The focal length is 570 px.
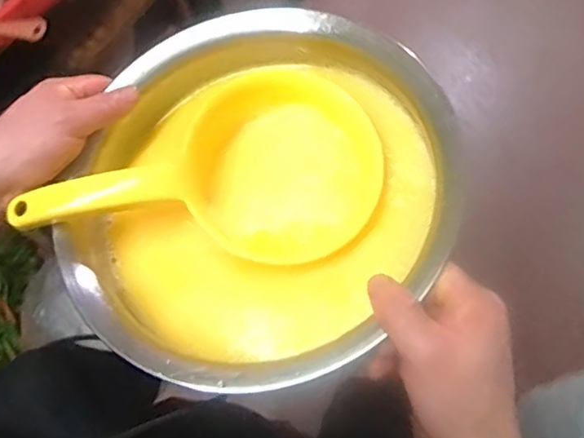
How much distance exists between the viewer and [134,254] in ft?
1.484

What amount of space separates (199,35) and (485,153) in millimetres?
1299

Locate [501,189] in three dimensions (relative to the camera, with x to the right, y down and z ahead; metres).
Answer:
(0.587, -0.083, 1.571)

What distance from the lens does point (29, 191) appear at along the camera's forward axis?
0.417 metres

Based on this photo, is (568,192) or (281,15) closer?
(281,15)

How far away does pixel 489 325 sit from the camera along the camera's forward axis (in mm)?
332

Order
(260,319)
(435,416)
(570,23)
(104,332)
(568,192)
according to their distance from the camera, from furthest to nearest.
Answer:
1. (570,23)
2. (568,192)
3. (260,319)
4. (104,332)
5. (435,416)

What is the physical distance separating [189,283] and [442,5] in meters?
1.669

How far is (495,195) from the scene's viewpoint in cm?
156.5

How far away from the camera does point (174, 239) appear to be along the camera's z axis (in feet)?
1.465

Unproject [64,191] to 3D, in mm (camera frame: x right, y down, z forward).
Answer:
(-160, -21, 417)

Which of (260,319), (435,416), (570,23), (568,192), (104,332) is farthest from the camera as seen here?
(570,23)

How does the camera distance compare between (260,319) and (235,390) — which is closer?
(235,390)

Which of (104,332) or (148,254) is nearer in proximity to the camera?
(104,332)

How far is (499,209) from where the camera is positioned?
154.7cm

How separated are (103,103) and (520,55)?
1.601 metres

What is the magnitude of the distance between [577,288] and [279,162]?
117.9cm

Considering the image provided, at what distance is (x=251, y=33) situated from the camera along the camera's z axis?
1.561 ft

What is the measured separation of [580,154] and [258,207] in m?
1.475

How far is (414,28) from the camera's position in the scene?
1760mm

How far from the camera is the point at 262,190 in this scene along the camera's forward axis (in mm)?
462

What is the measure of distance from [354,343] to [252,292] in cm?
10.3

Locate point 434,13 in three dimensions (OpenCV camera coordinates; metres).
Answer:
(0.467, -0.673, 1.795)
